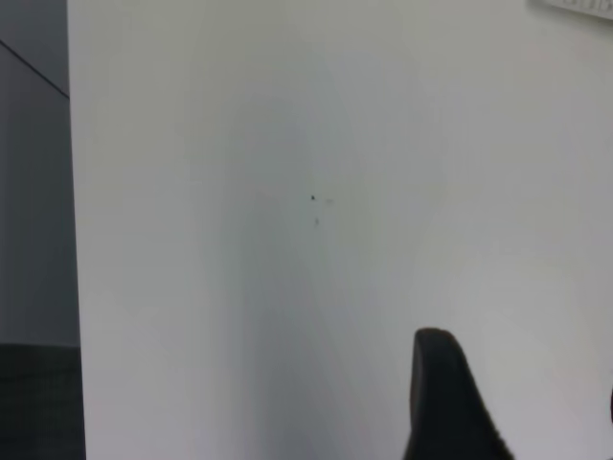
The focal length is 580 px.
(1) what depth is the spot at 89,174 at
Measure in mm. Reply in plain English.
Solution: Looking through the camera, the spot at 89,174 is about 554 millimetres away.
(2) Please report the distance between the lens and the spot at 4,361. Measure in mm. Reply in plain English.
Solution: The range from the camera to the spot at 4,361 is 1408 millimetres.
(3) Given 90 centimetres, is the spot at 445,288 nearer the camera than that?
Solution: yep
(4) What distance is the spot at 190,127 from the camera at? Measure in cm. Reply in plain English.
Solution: In camera coordinates, the spot at 190,127 has a depth of 54.8 centimetres.
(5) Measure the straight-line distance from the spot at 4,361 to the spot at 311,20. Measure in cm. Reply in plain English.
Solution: The direct distance between the spot at 4,361 and the spot at 311,20 works out to 123.2 centimetres.
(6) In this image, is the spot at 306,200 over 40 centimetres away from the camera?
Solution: yep
